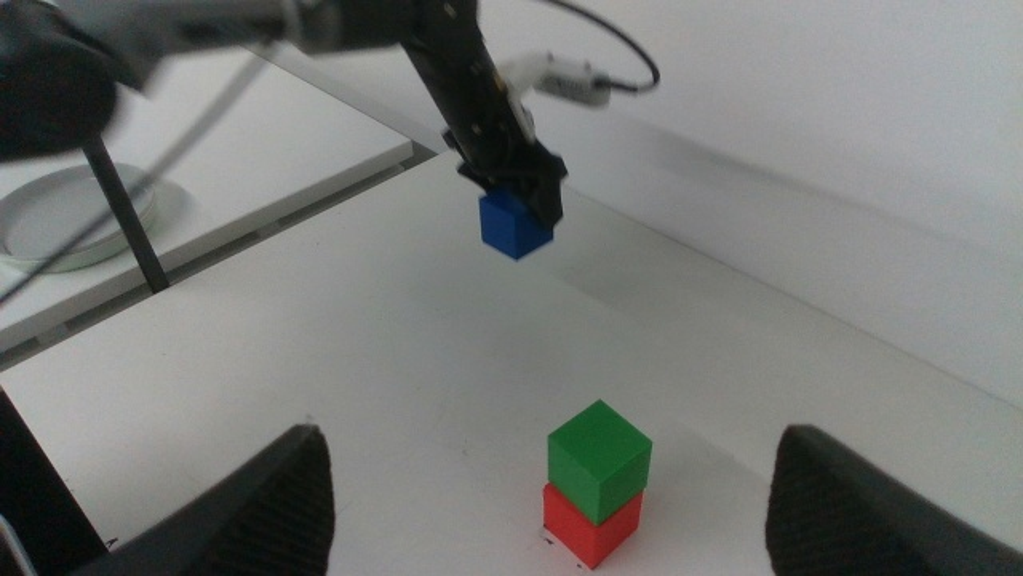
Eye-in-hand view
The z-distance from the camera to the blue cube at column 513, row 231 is 0.638 meters.
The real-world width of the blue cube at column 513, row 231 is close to 0.066 meters.
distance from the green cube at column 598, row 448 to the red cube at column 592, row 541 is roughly 0.078 meters
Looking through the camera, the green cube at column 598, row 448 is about 0.468 meters away.
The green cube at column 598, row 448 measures 0.071 meters across.
